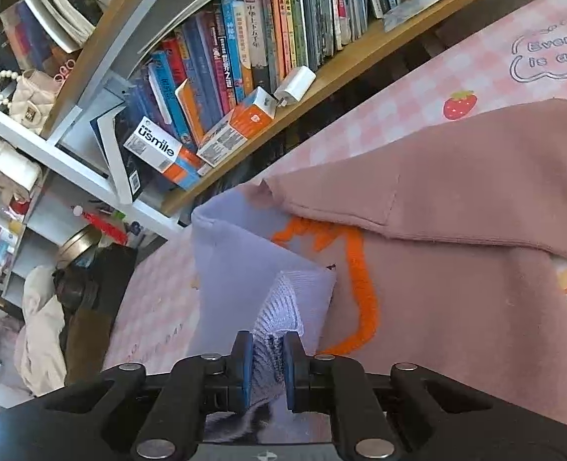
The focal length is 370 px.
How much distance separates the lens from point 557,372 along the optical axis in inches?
5.52

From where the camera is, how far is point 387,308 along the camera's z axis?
0.256 m

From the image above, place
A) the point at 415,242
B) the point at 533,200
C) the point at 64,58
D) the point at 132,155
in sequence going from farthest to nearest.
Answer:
the point at 132,155
the point at 64,58
the point at 415,242
the point at 533,200

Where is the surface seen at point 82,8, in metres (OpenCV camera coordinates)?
(-0.296, -0.342, 0.431)

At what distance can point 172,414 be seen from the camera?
6.4cm

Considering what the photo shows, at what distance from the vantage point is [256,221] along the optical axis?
46.7cm

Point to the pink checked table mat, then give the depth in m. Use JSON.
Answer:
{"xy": [436, 84], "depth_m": 0.361}

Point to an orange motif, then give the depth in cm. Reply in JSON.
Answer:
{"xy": [356, 268], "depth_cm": 30.1}

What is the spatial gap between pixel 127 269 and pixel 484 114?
810 mm

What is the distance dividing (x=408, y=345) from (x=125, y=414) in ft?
0.655

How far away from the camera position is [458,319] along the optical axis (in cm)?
20.8

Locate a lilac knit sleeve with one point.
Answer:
(256, 263)

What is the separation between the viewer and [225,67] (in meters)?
0.530

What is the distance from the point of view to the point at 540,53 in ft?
0.859

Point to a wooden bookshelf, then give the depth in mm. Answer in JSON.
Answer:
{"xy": [343, 61], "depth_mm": 472}

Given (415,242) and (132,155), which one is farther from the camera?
(132,155)

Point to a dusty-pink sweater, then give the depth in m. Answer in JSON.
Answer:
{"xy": [526, 198], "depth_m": 0.208}

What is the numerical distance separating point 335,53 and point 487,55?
243 millimetres

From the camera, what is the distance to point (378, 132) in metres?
0.395

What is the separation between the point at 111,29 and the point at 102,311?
580 millimetres

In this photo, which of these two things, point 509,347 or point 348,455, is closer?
point 348,455

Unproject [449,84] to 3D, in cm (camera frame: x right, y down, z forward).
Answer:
(17.5, -15.4, 34.4)
